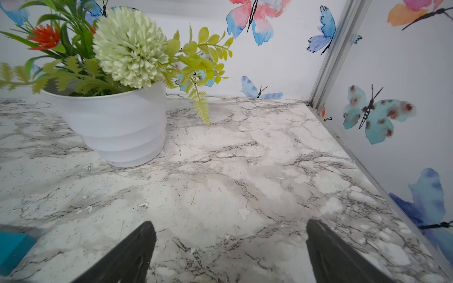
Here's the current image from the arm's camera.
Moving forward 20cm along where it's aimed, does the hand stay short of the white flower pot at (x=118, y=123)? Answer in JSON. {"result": false}
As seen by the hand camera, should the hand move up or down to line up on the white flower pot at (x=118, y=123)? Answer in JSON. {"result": "up"}
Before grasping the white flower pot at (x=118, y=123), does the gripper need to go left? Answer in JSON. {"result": true}
